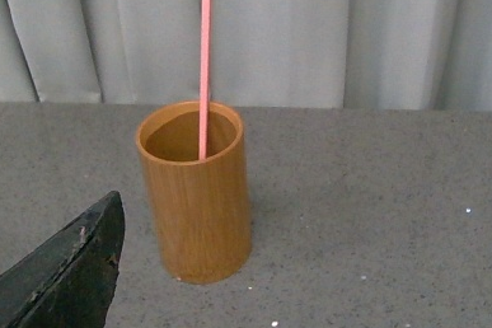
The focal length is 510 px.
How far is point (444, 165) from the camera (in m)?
0.55
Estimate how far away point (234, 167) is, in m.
0.38
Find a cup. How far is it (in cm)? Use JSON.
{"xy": [198, 198], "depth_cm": 36.8}
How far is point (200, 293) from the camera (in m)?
0.41
